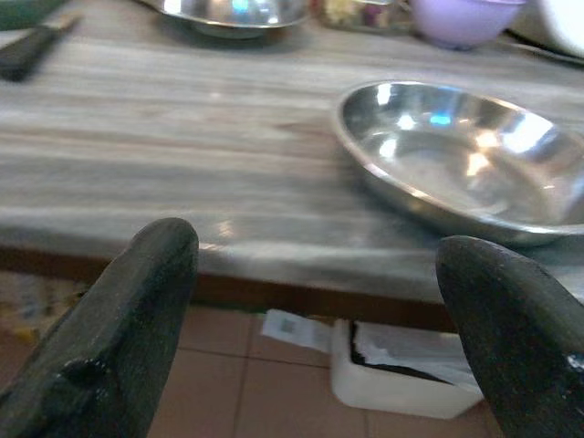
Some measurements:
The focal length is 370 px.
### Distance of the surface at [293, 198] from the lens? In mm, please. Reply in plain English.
Estimated at 188 mm.

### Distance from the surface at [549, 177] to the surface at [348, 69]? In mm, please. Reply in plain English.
About 197 mm apart.

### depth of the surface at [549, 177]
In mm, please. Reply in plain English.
216 mm.

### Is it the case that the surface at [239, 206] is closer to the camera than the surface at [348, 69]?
yep

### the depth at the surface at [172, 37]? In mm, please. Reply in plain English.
Maybe 339 mm.

